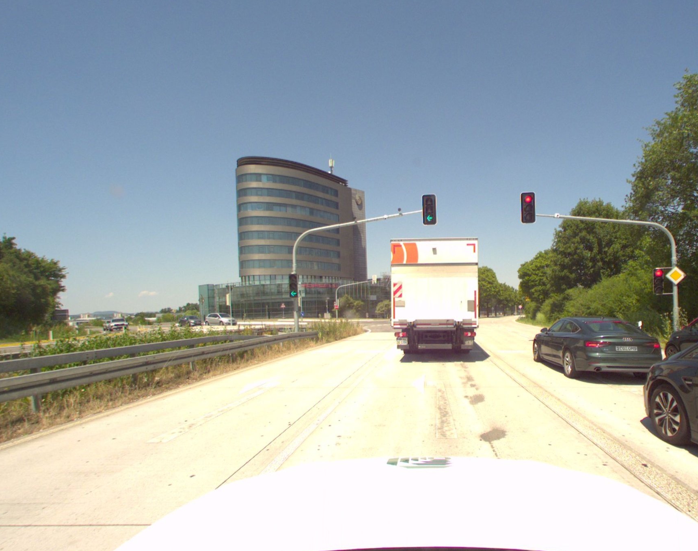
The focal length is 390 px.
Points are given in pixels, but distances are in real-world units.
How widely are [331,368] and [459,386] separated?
4.31 metres

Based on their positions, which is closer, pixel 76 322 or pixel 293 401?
pixel 293 401

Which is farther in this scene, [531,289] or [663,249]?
[531,289]

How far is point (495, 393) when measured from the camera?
6694 mm

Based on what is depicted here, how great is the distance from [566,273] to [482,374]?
36.7 metres

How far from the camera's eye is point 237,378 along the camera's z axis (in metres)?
9.75

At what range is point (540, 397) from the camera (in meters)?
6.27

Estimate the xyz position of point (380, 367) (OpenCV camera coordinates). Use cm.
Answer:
(94, 252, 1079)

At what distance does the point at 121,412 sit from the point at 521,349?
12.7 meters

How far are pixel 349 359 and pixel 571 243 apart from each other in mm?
36009

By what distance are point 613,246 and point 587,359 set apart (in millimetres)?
36561

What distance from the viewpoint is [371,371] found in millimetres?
9939

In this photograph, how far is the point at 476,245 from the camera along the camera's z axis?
432 inches

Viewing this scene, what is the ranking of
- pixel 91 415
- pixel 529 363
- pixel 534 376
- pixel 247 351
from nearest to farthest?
pixel 91 415
pixel 534 376
pixel 529 363
pixel 247 351

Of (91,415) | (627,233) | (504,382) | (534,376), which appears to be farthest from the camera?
(627,233)

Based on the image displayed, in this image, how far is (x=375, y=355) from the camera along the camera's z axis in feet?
44.4

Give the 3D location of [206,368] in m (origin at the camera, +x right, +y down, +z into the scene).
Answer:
(-3.63, 2.46, 10.98)

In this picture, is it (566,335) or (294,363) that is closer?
(566,335)

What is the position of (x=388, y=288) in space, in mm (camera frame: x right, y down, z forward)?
(1211, 382, 11269)

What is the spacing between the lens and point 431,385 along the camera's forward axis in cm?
774

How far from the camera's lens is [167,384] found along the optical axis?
8.87 metres

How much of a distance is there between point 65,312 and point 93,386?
263 ft

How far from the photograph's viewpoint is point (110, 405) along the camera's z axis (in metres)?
7.32
